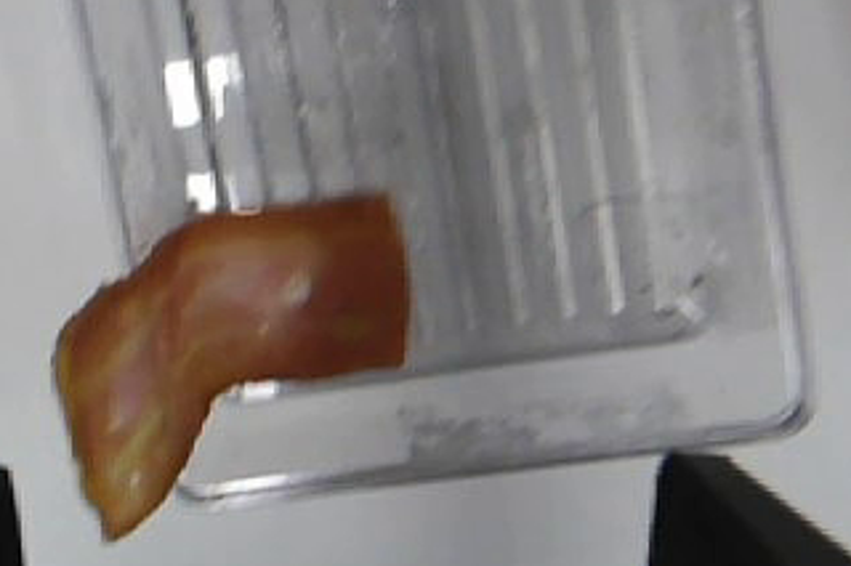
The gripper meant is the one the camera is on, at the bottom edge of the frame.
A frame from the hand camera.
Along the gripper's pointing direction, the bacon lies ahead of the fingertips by 7 inches.
